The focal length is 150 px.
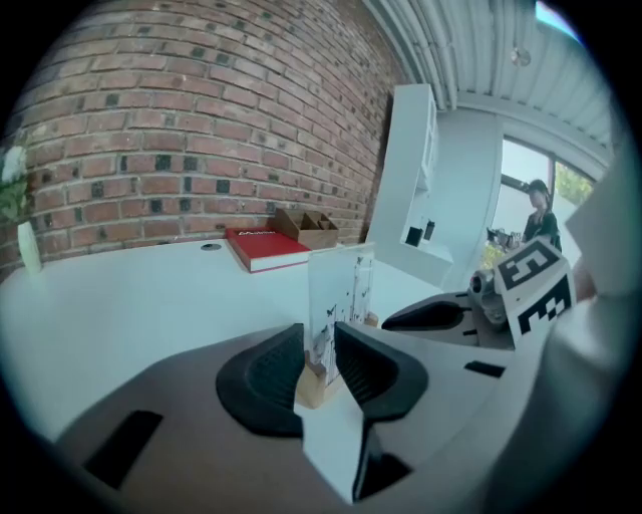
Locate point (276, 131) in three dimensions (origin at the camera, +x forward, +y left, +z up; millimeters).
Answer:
(433, 147, 429)

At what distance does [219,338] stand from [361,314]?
170mm

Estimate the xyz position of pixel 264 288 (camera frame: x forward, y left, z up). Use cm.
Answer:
(26.8, 10.1, -6.5)

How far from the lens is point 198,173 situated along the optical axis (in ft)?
1.077

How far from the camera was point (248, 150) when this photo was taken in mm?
401

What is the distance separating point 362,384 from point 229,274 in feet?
0.970

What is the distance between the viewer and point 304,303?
25.3 centimetres

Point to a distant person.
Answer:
[538,217]

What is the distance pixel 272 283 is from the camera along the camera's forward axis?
28.7 centimetres

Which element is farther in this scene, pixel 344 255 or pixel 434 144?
pixel 434 144

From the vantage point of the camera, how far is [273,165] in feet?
1.585

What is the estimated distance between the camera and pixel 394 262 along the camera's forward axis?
0.995 meters

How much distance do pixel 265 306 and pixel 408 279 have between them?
0.422m

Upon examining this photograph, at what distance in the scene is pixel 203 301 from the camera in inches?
7.69

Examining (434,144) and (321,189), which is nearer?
(321,189)

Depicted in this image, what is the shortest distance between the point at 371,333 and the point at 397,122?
1281 millimetres

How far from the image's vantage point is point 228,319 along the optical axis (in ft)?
0.594

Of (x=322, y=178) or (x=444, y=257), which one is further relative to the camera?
(x=444, y=257)
